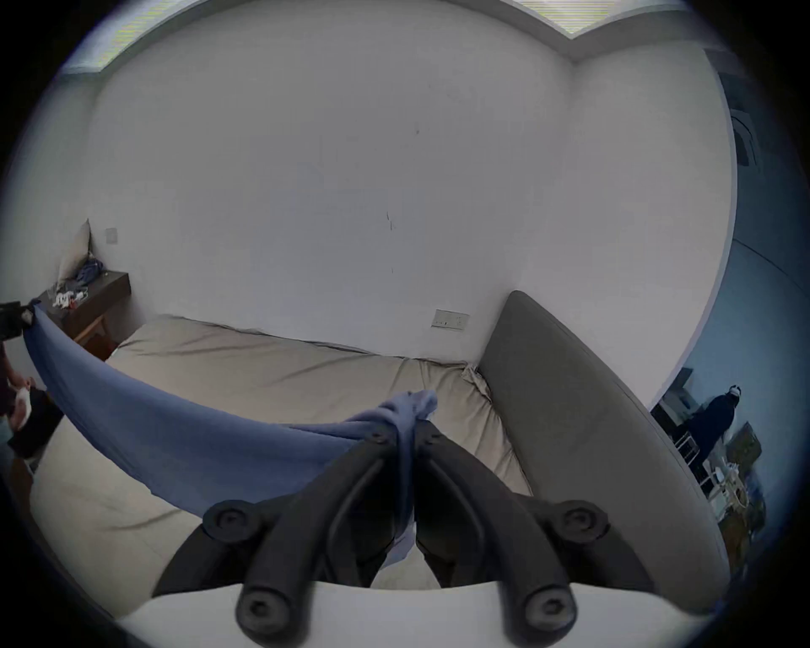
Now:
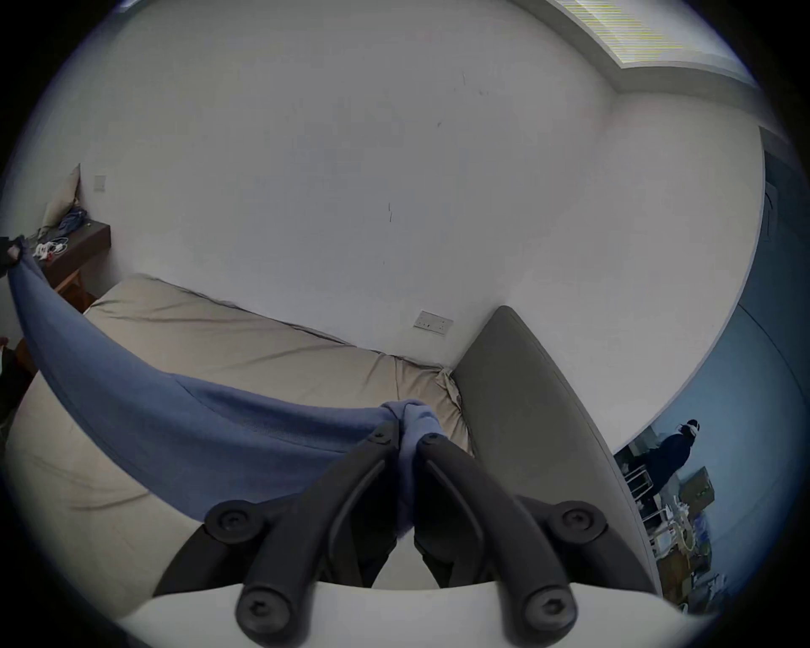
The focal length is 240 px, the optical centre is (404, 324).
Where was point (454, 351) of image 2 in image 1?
[476, 345]
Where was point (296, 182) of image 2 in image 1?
[300, 208]
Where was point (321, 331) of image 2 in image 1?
[344, 345]
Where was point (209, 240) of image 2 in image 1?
[226, 273]
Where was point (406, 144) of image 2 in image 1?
[393, 156]
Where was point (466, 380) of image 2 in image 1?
[492, 371]
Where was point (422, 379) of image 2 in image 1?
[448, 377]
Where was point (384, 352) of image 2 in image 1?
[407, 356]
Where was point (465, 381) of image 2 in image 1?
[492, 373]
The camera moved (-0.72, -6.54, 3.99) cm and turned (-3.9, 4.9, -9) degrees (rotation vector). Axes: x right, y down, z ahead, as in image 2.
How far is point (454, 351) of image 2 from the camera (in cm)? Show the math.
Match in image 1: (476, 345)
Lens distortion: small
Corrected for the turn = (476, 345) rotated by (3.9, -4.9, 9) degrees = (451, 338)
Disparity in y = 338 − 351 = -13 px
Pixels from centre = 338 − 324 = 14 px
Depth = (focal length × move down − pixels from centre × move ahead) / disparity = (240 × (-6.54) − 14 × 3.99) / (-13) = (-1569.6 − 55.86) / (-13) = -1625.46 / (-13) = 125.0 cm
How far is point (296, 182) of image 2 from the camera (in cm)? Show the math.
Match in image 1: (300, 208)
Lens distortion: too large to triangulate
Depth by eye ≈ 71.9 cm
